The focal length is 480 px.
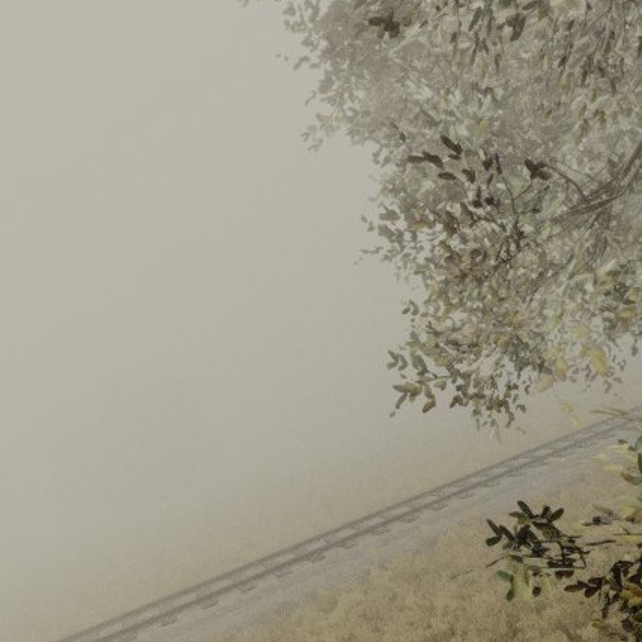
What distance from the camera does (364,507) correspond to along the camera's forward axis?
764 inches

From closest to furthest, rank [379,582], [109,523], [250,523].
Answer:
[379,582]
[250,523]
[109,523]

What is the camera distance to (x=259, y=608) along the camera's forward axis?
11.4 metres

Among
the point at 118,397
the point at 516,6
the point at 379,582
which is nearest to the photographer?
the point at 516,6

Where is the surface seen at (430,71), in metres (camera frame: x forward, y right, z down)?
(7.04, 1.46, -3.38)

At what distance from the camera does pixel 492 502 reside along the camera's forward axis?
1467cm

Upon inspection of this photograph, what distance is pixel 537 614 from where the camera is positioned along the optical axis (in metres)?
8.66

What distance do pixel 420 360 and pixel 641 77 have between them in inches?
205

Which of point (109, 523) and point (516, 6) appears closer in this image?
point (516, 6)

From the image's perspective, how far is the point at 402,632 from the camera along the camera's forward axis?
27.8 ft

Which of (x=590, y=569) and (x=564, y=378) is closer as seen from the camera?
(x=564, y=378)

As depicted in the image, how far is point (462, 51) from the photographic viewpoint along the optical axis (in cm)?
365

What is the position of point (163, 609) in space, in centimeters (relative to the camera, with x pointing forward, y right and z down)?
(1274, -451, 822)

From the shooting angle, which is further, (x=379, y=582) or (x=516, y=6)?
(x=379, y=582)

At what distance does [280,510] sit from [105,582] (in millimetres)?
9202

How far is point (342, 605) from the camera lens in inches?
400

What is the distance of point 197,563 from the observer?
59.2ft

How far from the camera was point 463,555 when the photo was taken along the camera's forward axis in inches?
449

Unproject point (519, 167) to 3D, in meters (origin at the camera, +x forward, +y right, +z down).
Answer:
(8.47, 3.21, -2.48)
